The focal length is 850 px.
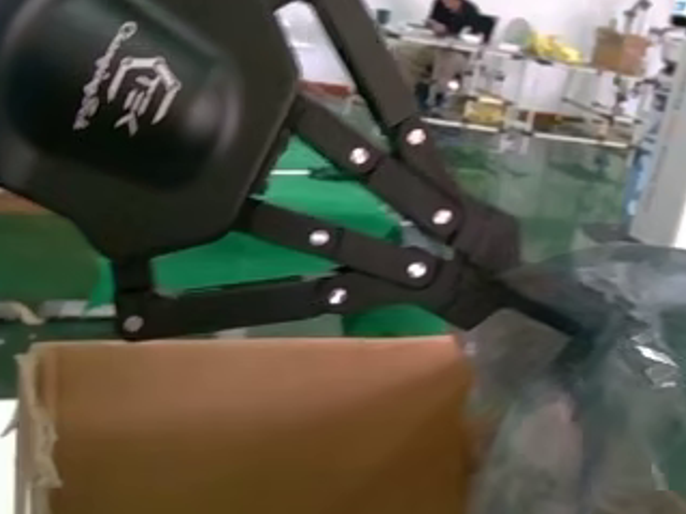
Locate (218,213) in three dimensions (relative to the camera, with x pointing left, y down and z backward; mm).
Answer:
(31, -11, -218)

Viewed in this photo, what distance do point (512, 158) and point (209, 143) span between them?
5.38 meters

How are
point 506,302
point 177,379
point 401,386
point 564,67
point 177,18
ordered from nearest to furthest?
point 177,18, point 506,302, point 177,379, point 401,386, point 564,67

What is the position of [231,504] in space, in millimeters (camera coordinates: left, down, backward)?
(73, 163, -562)

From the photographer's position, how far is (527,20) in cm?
584.9

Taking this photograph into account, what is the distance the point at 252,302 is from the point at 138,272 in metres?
0.03

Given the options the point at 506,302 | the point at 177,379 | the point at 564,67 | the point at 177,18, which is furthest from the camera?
the point at 564,67

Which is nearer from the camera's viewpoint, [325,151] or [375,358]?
[325,151]

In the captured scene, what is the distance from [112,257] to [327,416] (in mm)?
362

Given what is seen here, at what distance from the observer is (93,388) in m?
0.51

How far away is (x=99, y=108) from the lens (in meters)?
0.20

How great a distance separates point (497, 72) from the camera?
5615 millimetres

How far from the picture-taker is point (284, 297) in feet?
0.75

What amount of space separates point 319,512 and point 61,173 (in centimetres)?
42.8

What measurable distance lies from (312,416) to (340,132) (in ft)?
1.19

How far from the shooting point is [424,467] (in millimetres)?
602

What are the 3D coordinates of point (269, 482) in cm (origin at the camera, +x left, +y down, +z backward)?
(4.8, 15.0, -56.6)

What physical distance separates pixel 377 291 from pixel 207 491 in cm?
36.7

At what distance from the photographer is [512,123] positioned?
5653 millimetres

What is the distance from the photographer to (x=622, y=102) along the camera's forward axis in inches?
219.10

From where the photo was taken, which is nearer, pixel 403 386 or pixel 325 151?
pixel 325 151

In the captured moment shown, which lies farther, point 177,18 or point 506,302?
point 506,302

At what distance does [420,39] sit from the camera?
553.5cm
